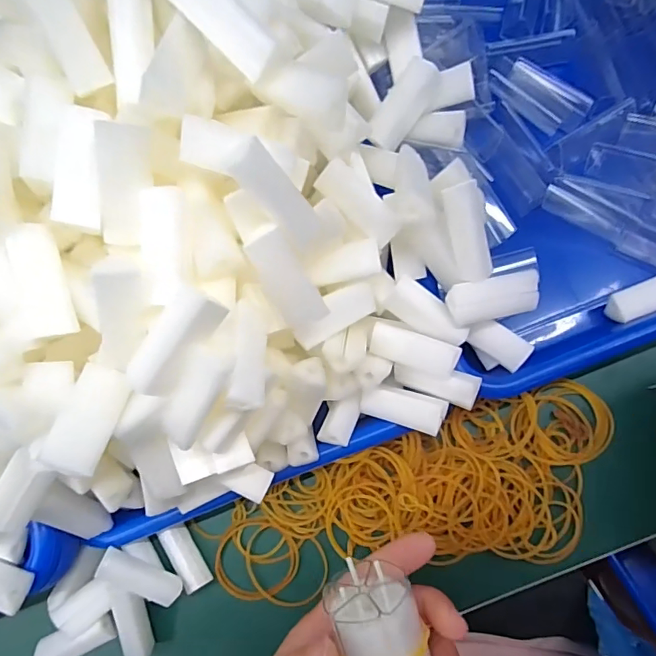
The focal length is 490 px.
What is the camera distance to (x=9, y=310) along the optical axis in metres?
0.20

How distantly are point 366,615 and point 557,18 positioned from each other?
0.37 metres

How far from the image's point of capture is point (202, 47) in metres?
0.23

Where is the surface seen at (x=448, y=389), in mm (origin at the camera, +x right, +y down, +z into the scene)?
(63, 35, 254)

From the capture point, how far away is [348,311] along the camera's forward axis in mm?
252

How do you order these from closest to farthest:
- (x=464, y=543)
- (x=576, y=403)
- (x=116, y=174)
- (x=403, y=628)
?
(x=403, y=628) → (x=116, y=174) → (x=464, y=543) → (x=576, y=403)

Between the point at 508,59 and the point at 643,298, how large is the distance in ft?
0.56

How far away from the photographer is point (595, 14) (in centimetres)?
34.7

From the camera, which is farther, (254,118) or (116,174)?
(254,118)

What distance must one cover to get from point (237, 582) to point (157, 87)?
256 millimetres

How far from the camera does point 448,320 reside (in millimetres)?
257

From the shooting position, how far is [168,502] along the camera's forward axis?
0.24 meters

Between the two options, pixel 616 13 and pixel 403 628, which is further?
pixel 616 13

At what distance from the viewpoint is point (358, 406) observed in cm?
27.2

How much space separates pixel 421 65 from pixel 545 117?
0.10 meters

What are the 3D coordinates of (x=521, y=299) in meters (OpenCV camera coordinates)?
(0.100, -0.012, 0.259)

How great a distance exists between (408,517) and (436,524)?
0.02 metres

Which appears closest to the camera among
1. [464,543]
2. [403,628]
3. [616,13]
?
[403,628]

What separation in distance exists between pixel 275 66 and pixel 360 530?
0.772ft

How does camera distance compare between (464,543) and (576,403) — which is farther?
(576,403)

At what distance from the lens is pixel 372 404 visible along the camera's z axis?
0.888ft

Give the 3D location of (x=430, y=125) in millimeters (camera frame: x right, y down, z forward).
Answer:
(56, -106, 290)

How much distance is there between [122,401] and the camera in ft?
0.67
